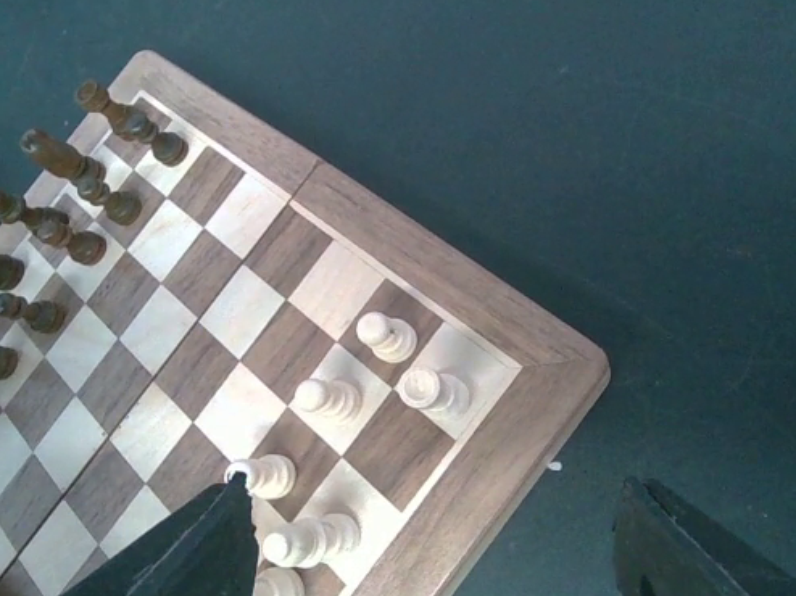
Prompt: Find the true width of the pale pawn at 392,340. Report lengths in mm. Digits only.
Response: 15

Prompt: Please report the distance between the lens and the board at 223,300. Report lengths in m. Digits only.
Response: 0.261

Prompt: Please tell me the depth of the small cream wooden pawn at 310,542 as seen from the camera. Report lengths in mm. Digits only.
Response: 188

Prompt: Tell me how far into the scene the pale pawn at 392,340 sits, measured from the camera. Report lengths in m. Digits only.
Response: 0.214

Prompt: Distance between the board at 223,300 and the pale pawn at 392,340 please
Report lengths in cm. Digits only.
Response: 8.7

